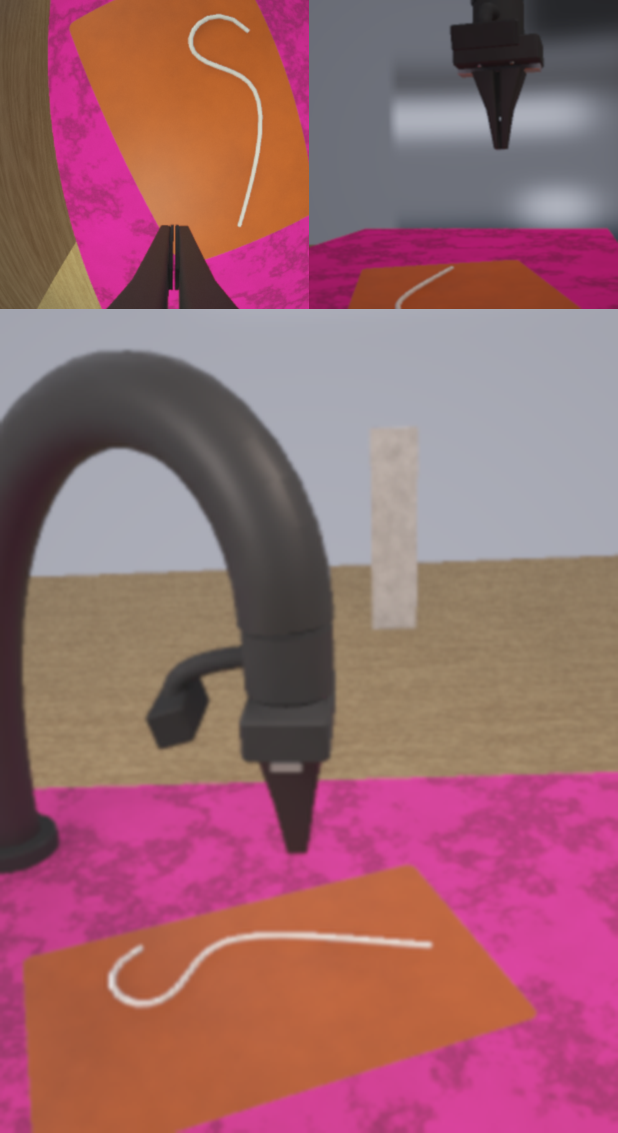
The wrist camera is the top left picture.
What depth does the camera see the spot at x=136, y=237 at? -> Roughly 28.2 cm from the viewpoint.
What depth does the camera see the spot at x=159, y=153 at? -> Roughly 24.9 cm from the viewpoint.
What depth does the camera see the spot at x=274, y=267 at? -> Roughly 28.2 cm from the viewpoint.
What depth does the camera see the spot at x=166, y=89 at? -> Roughly 23.0 cm from the viewpoint.
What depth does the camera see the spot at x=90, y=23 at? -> Roughly 21.6 cm from the viewpoint.
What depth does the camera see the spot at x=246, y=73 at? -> Roughly 21.6 cm from the viewpoint.
